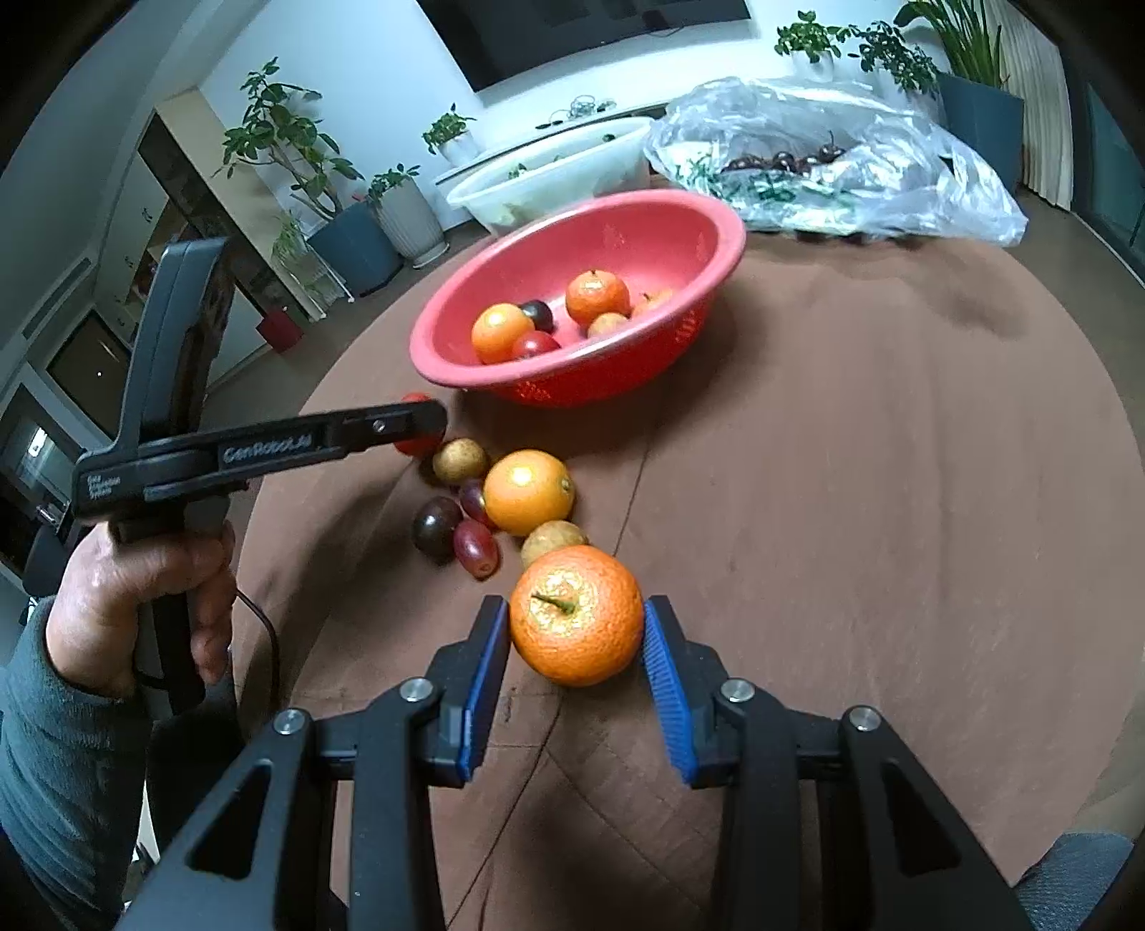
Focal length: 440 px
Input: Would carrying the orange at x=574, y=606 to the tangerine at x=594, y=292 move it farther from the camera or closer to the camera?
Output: Farther
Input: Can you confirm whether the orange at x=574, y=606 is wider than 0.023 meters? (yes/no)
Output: Yes
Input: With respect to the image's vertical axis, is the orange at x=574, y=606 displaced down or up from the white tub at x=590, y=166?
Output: Down
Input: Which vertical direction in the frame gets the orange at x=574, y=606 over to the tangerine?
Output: Up
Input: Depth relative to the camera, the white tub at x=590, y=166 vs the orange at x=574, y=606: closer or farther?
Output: Farther
